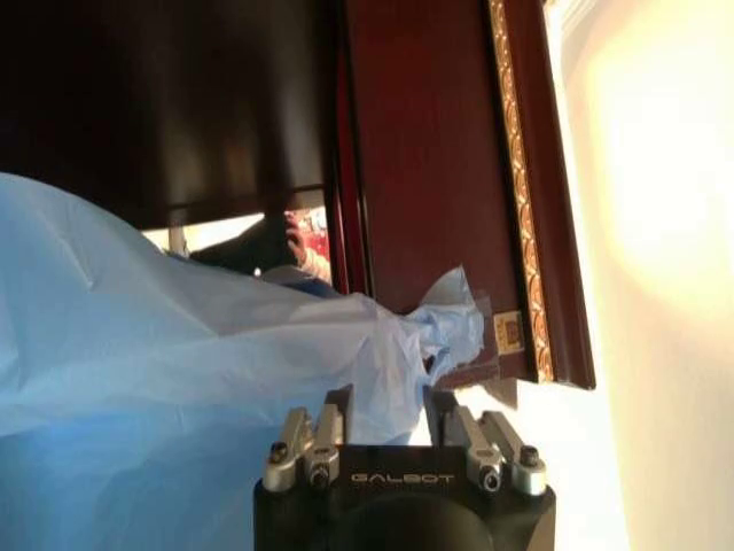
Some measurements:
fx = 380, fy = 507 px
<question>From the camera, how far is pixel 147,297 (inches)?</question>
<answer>Approximately 8.2 in.</answer>
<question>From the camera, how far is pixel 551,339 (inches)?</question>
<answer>Approximately 11.8 in.</answer>
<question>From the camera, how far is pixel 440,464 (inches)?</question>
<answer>Approximately 5.3 in.</answer>
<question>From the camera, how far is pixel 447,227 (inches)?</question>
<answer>Approximately 12.5 in.</answer>
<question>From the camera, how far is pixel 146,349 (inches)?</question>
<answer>Approximately 8.0 in.</answer>
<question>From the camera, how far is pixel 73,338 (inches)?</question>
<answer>Approximately 7.7 in.</answer>
